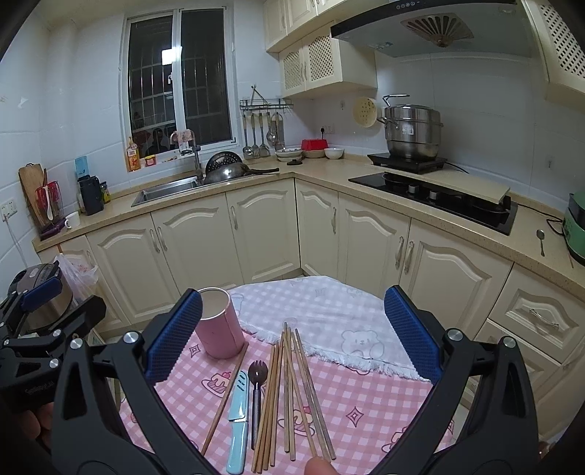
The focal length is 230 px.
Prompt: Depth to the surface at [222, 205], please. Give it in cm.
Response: Close to 119.9 cm.

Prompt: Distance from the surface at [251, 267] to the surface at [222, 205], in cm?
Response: 46.6 cm or so.

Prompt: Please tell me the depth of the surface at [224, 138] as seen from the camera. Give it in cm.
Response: Estimated at 170.1 cm.

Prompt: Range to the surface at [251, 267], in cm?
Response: 143.6 cm.

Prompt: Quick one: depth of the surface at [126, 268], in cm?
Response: That's 99.8 cm.

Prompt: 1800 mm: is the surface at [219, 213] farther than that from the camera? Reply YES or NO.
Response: NO

